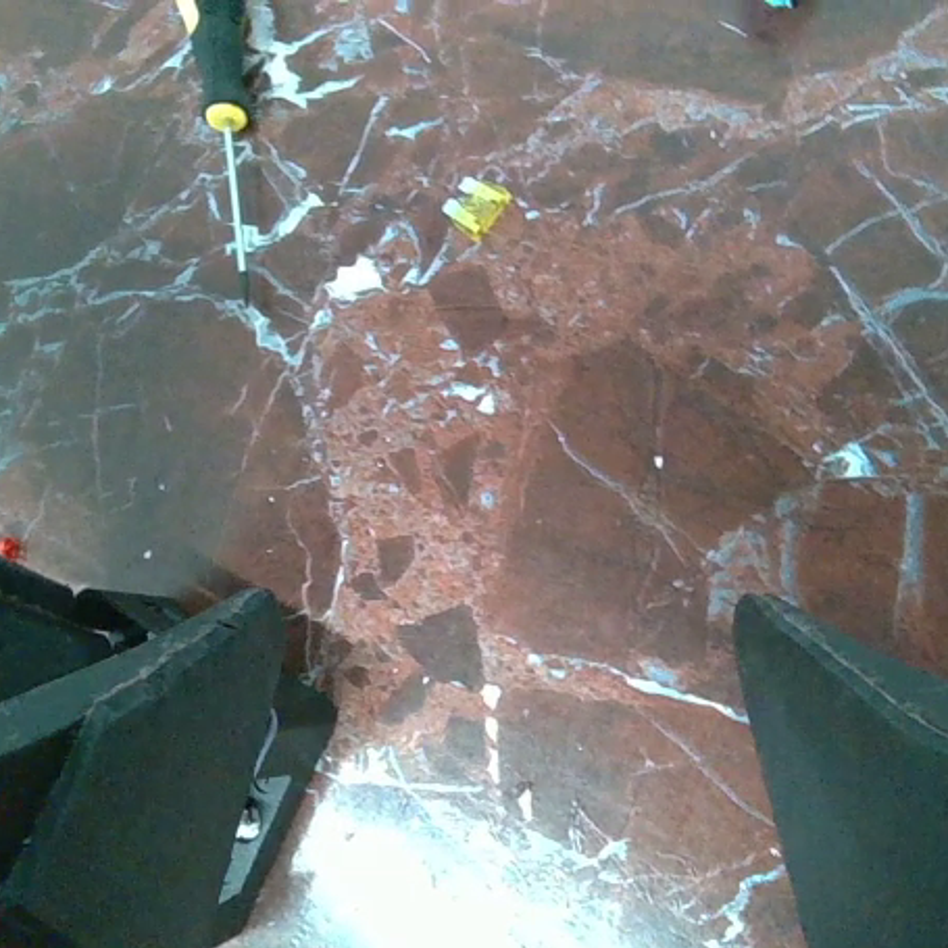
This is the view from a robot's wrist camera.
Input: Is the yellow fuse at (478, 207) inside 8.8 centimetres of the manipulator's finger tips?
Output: no
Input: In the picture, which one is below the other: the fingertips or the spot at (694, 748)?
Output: the spot at (694, 748)
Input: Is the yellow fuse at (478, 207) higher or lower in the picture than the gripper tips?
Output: higher
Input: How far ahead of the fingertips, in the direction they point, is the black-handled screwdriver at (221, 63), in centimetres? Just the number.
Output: 23.6
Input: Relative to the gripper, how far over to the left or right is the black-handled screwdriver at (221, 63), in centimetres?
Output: 10.2 left
